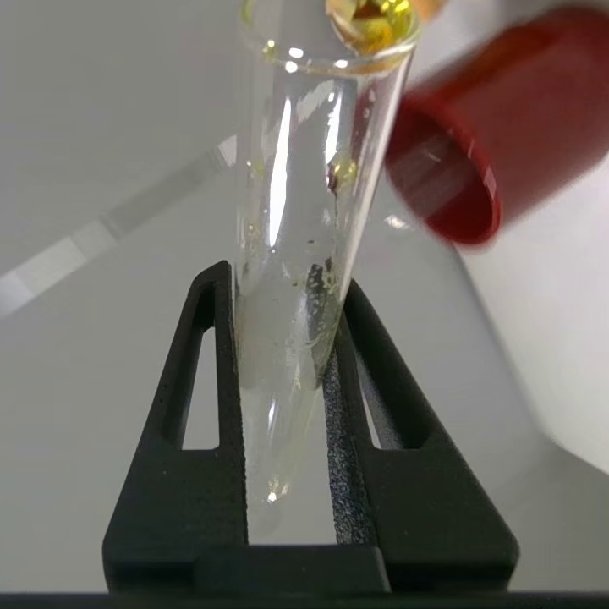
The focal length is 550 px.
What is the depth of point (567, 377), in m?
0.42
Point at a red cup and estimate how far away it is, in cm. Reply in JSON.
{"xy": [516, 117], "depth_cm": 21.4}
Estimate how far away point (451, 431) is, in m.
0.51
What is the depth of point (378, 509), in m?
0.07
